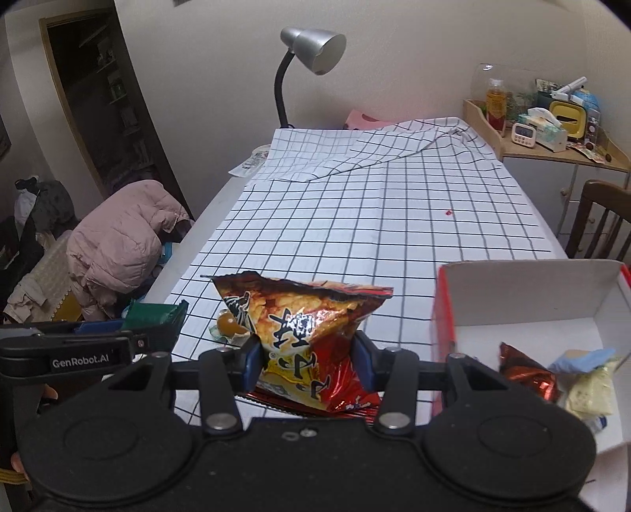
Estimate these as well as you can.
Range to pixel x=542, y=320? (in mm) 305
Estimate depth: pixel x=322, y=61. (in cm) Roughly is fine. 62
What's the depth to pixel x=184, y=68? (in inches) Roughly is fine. 35
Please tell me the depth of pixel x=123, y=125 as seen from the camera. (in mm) 2622
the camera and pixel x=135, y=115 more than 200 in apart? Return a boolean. false
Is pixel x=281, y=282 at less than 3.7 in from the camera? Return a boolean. false
